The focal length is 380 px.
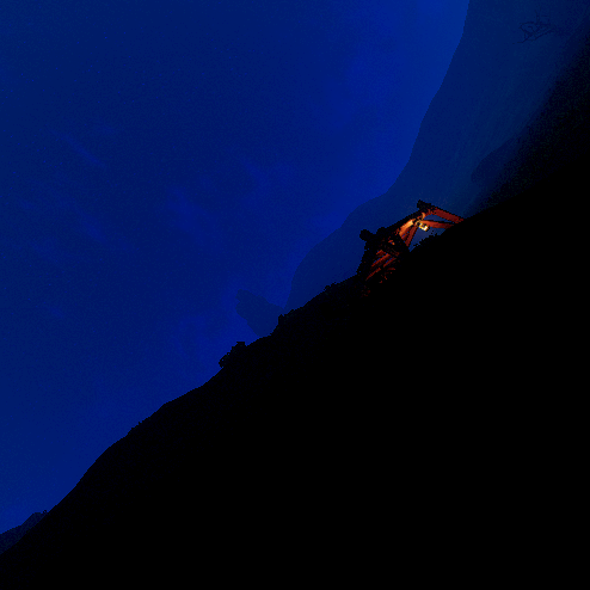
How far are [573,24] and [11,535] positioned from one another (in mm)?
81840

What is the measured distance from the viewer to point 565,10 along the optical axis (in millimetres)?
53844

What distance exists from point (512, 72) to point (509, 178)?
5475cm

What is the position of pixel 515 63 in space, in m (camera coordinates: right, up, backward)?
(39.28, 40.59, -71.85)

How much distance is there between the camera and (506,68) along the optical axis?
76.7 metres

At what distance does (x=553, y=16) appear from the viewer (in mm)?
56907

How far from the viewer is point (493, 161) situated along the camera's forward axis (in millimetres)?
54157

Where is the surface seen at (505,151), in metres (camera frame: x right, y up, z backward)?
(28.63, 19.15, -53.74)

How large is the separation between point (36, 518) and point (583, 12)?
8008cm

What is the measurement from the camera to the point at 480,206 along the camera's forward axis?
122 feet

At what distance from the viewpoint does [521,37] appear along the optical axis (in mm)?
70714

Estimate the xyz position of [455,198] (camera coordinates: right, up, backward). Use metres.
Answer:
(27.01, 15.71, -65.73)

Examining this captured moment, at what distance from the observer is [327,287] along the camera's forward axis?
19558mm

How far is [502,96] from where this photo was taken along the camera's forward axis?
244 feet

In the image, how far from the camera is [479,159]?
7253cm

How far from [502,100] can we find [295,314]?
249 ft
